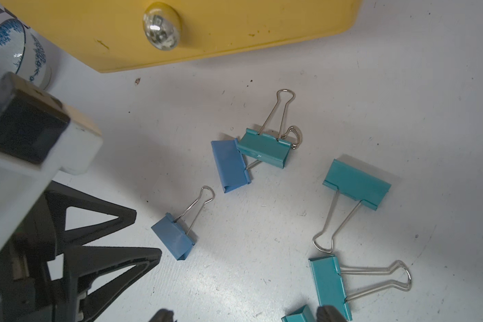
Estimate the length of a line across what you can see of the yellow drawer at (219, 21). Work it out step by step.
Real size ≈ 21.4 cm
Edges: (22, 21), (354, 21)
Size in pixels = 354 - 22 = 332 px
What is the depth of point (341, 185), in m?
0.206
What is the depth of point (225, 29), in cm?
13.8
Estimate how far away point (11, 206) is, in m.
0.121
